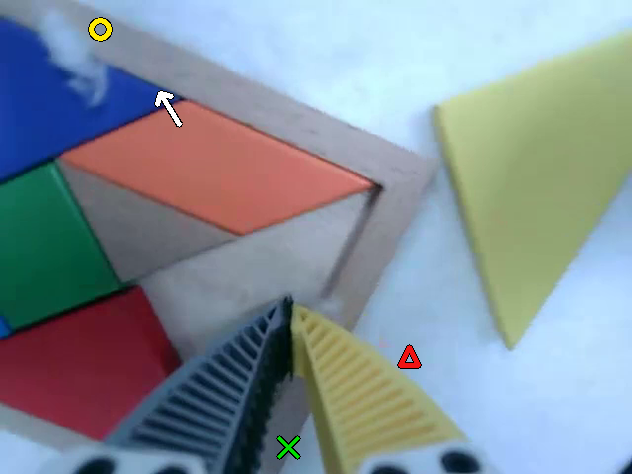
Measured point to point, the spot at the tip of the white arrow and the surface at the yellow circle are 2.0 cm apart.
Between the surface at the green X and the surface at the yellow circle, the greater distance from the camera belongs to the surface at the green X.
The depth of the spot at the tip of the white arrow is 11.0 cm.
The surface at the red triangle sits 13.8 cm from the camera.
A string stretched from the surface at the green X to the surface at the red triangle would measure 4.8 cm.
